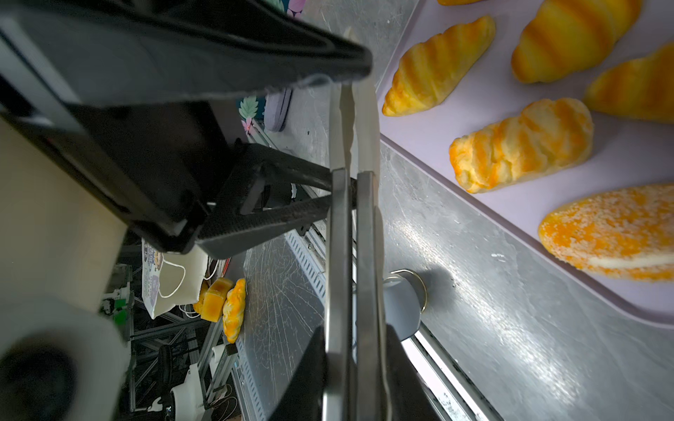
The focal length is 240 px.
Query: Give the straight-line distance between the seeded bun and the tool tip.
Result: Roughly 19.3 cm
